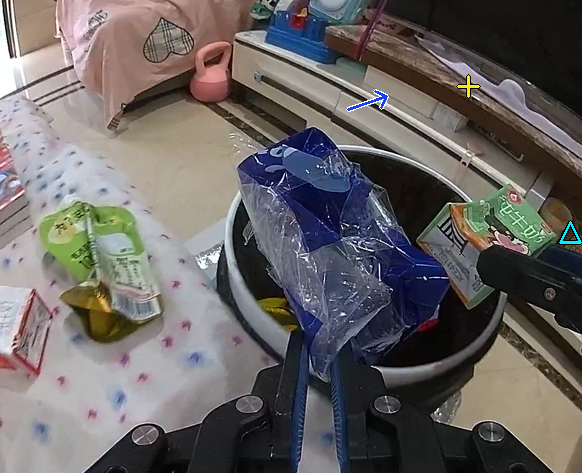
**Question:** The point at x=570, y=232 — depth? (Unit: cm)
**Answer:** About 64.5 cm.

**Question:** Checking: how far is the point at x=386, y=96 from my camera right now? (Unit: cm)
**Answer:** About 86.9 cm.

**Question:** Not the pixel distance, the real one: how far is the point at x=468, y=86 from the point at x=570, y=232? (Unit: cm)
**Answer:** About 45.3 cm.

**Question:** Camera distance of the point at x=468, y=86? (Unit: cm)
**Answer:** About 70.1 cm.

